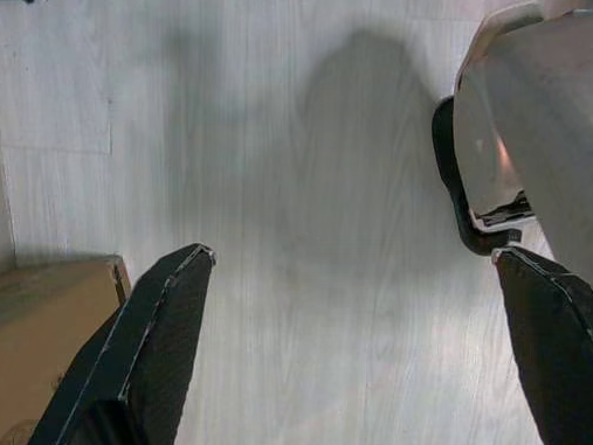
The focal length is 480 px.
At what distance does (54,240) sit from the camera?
2.201ft

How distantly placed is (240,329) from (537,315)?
1.969ft

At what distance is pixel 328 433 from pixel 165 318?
0.661 metres

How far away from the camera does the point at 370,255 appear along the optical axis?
60.6 cm

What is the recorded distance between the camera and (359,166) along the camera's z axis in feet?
1.922

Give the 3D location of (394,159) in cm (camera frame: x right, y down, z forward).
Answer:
(12.0, -7.7, 57.6)

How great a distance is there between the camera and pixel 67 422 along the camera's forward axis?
0.066 m

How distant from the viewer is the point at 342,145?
58.5 centimetres

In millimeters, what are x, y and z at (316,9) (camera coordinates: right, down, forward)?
(24, -251, 556)

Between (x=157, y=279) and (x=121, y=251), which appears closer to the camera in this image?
(x=157, y=279)

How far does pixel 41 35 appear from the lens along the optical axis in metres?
0.602

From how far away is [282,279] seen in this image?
0.635 m

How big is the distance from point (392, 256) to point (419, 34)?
270 mm

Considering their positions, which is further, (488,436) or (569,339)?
(488,436)

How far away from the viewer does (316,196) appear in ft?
1.982

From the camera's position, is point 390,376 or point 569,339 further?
point 390,376

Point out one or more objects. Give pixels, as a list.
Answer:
- cardboard box [14,364]

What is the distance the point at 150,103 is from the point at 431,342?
477 millimetres
